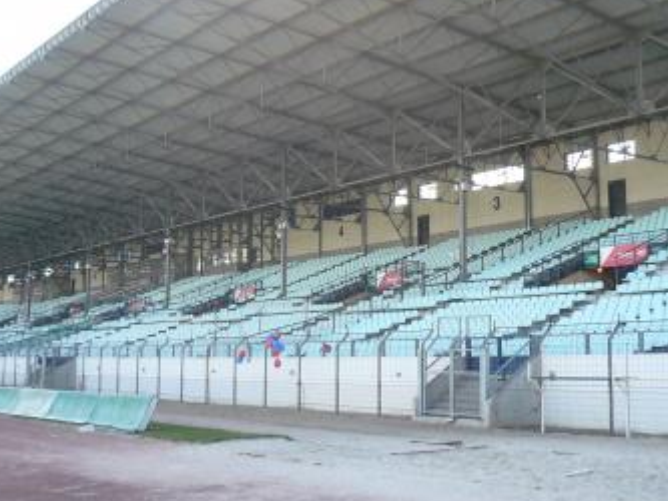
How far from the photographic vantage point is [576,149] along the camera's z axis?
4365 cm

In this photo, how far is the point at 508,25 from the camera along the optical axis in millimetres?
30754

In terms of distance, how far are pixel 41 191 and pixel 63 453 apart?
4578cm

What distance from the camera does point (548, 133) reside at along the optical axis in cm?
3539

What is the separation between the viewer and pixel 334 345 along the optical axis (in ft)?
106

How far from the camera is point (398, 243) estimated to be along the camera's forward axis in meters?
54.5

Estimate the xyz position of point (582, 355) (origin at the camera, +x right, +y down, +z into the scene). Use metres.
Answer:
(6.06, 2.56, 23.10)

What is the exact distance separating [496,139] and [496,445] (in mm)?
27533

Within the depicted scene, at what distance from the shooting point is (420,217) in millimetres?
52752

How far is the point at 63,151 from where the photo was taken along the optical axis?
168 ft

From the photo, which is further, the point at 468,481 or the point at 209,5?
the point at 209,5

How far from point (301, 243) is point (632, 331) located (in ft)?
141

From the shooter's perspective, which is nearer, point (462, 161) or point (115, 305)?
point (462, 161)

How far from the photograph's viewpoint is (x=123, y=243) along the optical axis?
74457 mm

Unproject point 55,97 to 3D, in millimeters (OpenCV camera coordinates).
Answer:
(-11836, -6536, 40719)

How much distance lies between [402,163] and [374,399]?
869 inches

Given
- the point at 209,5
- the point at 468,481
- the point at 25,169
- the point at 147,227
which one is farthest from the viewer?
the point at 147,227

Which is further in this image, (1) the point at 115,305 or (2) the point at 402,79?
(1) the point at 115,305

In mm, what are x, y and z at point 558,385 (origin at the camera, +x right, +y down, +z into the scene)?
(5623, 3383, 23804)

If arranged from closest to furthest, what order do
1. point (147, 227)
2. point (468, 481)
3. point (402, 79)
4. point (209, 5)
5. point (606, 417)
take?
1. point (468, 481)
2. point (606, 417)
3. point (209, 5)
4. point (402, 79)
5. point (147, 227)

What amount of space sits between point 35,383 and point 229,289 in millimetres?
15818

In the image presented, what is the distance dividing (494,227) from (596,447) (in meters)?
29.1

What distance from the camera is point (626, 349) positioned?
22465 millimetres
